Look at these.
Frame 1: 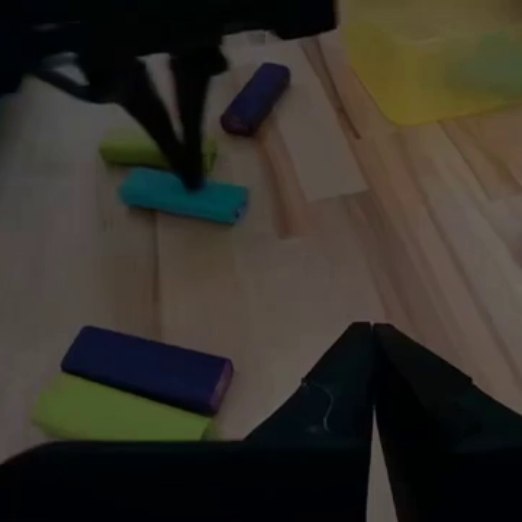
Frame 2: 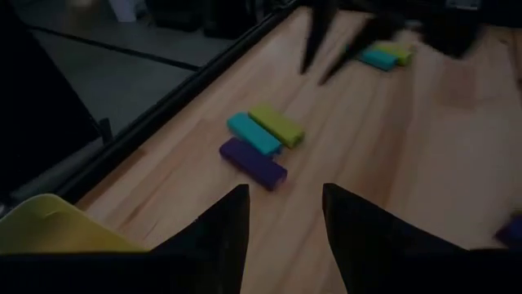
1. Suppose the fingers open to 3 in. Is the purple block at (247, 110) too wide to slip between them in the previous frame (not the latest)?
no
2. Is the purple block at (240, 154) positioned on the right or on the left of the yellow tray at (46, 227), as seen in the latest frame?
right
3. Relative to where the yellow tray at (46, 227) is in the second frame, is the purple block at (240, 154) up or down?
up
